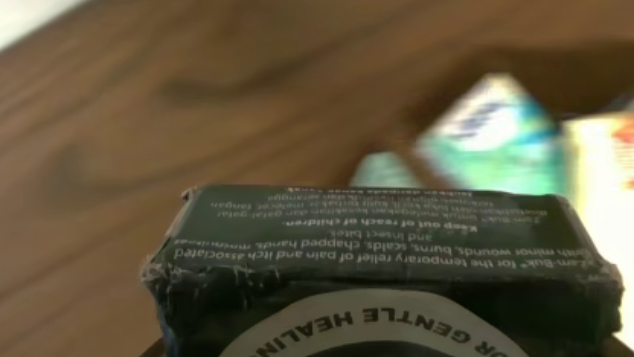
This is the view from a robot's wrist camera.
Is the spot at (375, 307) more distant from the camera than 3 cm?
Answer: yes
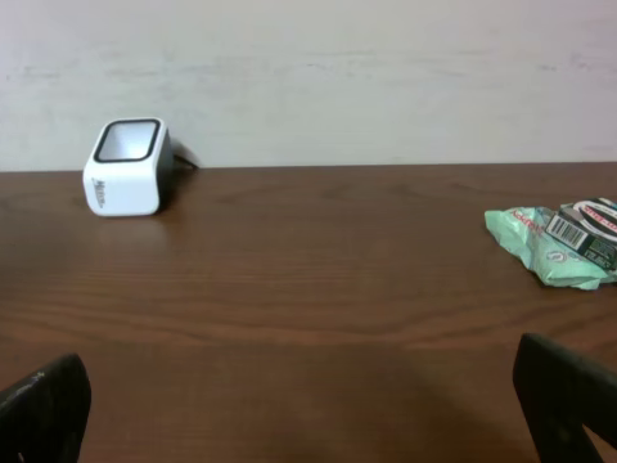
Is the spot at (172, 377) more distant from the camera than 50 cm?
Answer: no
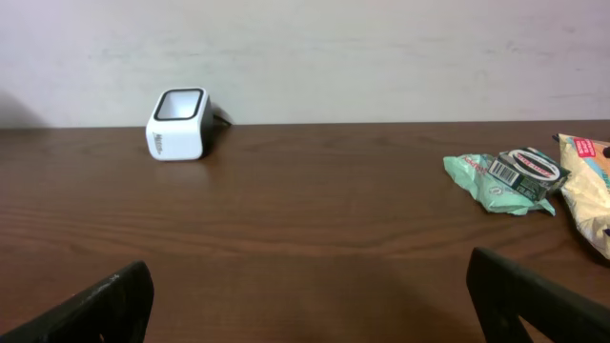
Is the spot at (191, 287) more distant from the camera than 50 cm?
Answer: no
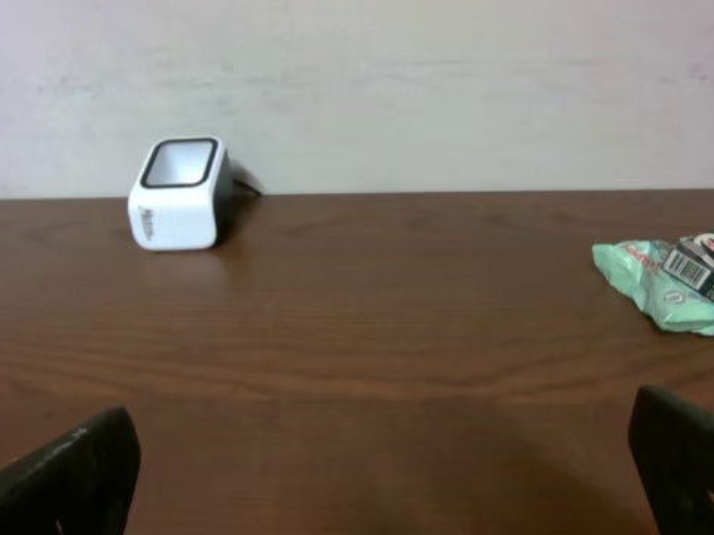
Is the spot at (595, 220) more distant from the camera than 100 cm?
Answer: no
